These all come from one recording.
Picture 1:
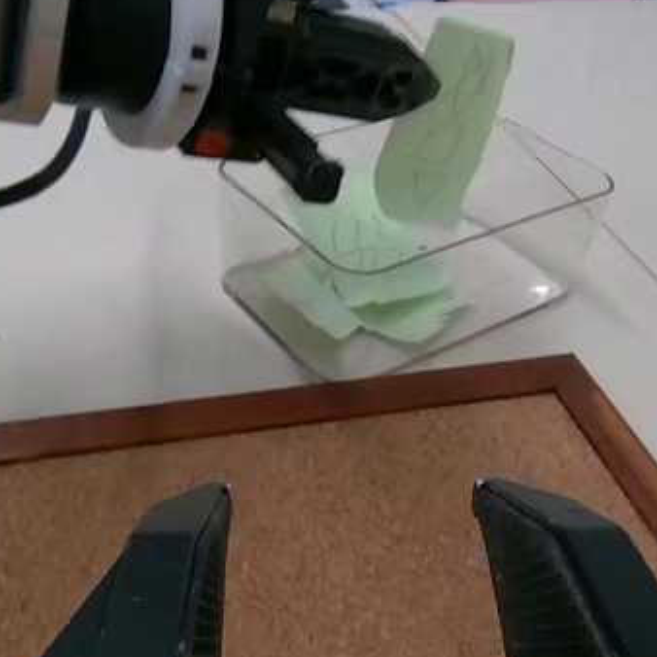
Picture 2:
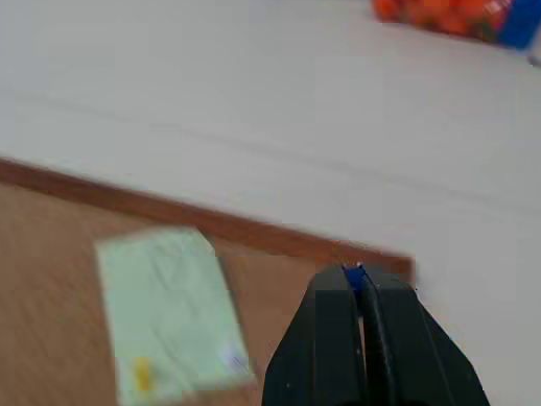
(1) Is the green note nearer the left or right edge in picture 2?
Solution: left
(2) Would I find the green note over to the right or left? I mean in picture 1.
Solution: right
